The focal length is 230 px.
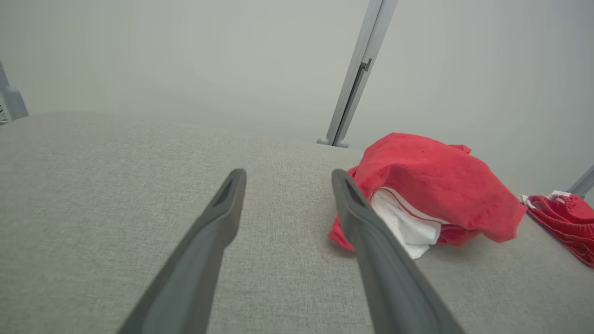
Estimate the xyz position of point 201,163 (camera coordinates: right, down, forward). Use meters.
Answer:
(-0.129, 0.005, 0.307)

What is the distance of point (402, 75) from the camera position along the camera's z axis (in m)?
0.652

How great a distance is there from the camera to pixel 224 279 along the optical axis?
0.185 m

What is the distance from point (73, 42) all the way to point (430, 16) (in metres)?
0.955

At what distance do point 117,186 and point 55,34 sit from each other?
2.182 feet

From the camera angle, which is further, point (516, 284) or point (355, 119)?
point (355, 119)

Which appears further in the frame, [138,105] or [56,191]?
[138,105]

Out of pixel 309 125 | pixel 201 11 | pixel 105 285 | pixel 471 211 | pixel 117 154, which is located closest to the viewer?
pixel 105 285

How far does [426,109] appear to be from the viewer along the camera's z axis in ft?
2.317

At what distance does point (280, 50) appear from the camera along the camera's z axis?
60.4 cm

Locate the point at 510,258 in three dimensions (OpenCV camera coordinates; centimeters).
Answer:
(26.6, 12.2, 26.9)

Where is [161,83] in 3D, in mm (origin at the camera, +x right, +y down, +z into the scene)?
(-387, -220, 646)

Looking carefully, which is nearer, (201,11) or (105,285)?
(105,285)

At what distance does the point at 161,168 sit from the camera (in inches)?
11.07

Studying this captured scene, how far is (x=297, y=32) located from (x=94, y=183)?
1.776 feet

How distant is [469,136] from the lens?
750mm

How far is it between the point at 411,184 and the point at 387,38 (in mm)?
537

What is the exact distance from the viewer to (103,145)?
302 millimetres

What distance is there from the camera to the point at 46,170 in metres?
0.245

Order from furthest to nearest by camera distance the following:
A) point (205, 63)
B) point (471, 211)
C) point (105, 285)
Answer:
1. point (205, 63)
2. point (471, 211)
3. point (105, 285)

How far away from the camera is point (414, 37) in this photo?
1.967 feet

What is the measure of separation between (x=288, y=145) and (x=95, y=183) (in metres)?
0.268

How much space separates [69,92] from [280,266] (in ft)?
2.838
